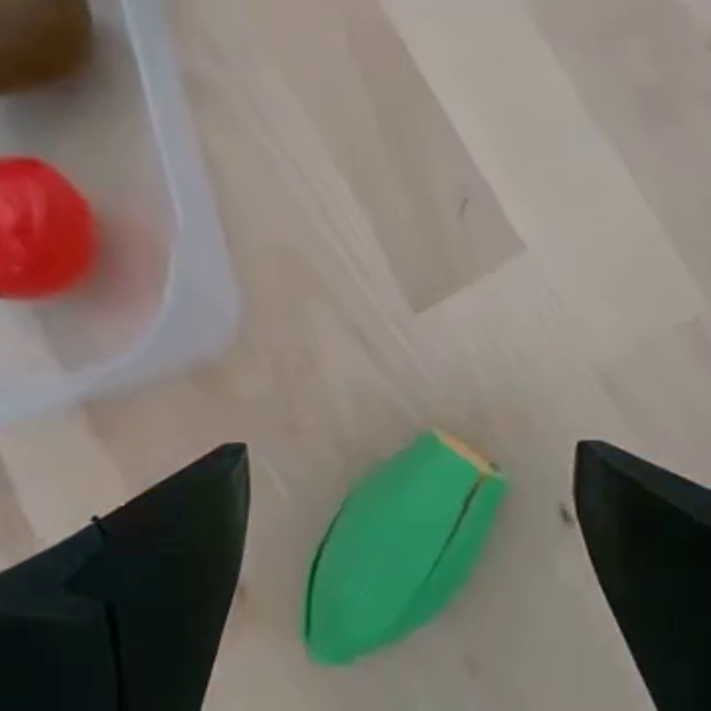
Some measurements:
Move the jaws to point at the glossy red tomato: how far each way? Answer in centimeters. 12.7cm left, 2.3cm up
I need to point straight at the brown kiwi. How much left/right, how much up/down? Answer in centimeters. 14.4cm left, 8.2cm up
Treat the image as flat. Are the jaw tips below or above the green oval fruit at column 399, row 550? above
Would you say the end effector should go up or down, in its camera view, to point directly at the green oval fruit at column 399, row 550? down
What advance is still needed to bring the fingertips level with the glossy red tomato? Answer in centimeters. 12.9cm
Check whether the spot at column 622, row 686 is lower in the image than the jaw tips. yes
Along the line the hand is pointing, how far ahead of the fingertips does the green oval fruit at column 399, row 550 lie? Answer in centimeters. 7.0cm
